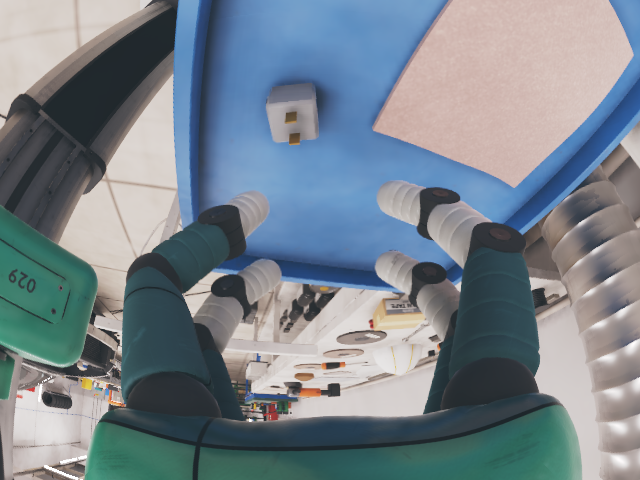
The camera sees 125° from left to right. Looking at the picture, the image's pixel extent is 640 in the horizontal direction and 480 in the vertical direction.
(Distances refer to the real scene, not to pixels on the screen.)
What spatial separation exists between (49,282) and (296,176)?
0.197 meters

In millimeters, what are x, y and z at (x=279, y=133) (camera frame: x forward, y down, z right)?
(163, -63, -24)

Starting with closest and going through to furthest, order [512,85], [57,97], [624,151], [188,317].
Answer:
[188,317], [512,85], [57,97], [624,151]

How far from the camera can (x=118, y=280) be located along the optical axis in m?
2.386

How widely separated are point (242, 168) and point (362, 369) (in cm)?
136.2

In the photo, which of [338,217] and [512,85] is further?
[338,217]

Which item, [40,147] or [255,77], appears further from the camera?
[40,147]

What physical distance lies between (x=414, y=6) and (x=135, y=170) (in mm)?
1591

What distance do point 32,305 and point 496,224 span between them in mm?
232

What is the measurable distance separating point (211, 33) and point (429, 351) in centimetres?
123.8

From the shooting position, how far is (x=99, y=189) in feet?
4.545

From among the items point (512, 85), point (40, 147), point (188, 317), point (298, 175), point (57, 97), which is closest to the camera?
point (188, 317)

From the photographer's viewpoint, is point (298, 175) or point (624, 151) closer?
point (298, 175)

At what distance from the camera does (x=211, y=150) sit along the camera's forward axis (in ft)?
0.657

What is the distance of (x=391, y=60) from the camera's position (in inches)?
5.82

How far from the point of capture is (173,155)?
1.259 metres

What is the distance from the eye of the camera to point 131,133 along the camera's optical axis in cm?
111.5

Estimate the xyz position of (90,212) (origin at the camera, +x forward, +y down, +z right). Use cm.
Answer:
(154.4, -18.6, -155.0)

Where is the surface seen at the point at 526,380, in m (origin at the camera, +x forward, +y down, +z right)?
(0.036, 0.023, 0.034)

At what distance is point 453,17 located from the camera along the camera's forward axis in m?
0.117

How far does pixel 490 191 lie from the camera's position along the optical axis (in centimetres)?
24.5

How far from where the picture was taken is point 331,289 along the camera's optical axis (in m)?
1.479

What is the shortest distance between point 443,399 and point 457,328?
0.018 m
